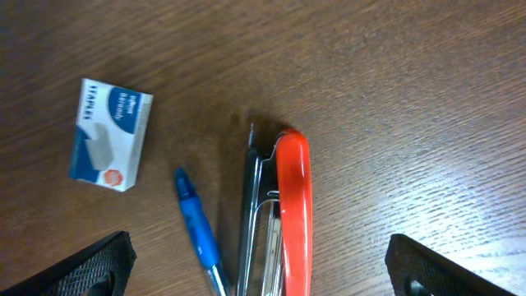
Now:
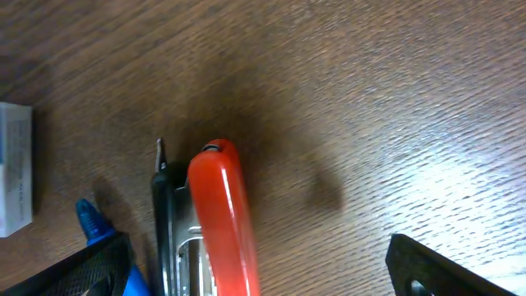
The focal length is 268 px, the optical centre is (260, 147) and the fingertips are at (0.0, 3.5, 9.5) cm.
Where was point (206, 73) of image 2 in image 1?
[285, 80]
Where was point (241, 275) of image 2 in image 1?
[303, 235]
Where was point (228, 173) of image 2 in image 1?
[304, 149]
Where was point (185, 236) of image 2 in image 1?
[264, 197]
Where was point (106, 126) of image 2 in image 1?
[204, 113]
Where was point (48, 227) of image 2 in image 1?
[144, 191]
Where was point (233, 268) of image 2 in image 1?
[299, 227]
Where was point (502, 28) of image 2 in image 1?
[497, 64]
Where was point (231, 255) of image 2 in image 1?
[299, 215]
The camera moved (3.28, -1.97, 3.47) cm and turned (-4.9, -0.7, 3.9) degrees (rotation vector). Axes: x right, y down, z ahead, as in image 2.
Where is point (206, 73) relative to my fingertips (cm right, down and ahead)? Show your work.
Same point in image 1: (285, 80)
Lens distortion: small
With the camera's turn undone = (285, 80) rotated by (4.9, 0.7, -3.9) degrees = (283, 53)
Parallax in x = 283 − 206 = 77 px
Pixels from centre = 283 − 260 = 23 px
Depth = (focal length × move right − pixels from centre × move ahead) / parallax = (268 × 3.28 − 23 × 3.47) / 77 = (879.04 − 79.81) / 77 = 799.23 / 77 = 10.4 cm
Right of the camera = (x − centre x) × depth / focal length = (206 − 260) × 10.4 / 268 = -2.1 cm
Down from the camera = (y − centre y) × depth / focal length = (73 − 147) × 10.4 / 268 = -2.9 cm
From the fingertips = (right, down, depth) − fingertips = (-2.1, -2.9, 10.4) − (0.0, 3.5, 9.5) = (-2.1, -6.4, 0.9) cm
Would closing now pinch that exact spot? no
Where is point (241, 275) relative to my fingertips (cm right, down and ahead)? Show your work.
Same point in image 1: (303, 235)
Lens distortion: small
With the camera's turn undone = (303, 235) rotated by (4.9, 0.7, -3.9) degrees = (310, 207)
Parallax in x = 310 − 241 = 69 px
Pixels from centre = 310 − 260 = 50 px
Depth = (focal length × move right − pixels from centre × move ahead) / parallax = (268 × 3.28 − 50 × 3.47) / 69 = (879.04 − 173.5) / 69 = 705.54 / 69 = 10.2 cm
Right of the camera = (x − centre x) × depth / focal length = (241 − 260) × 10.2 / 268 = -0.7 cm
Down from the camera = (y − centre y) × depth / focal length = (275 − 147) × 10.2 / 268 = 4.9 cm
From the fingertips = (right, down, depth) − fingertips = (-0.7, 4.9, 10.2) − (0.0, 3.5, 9.5) = (-0.7, 1.4, 0.7) cm
Would closing now pinch that exact spot? maybe
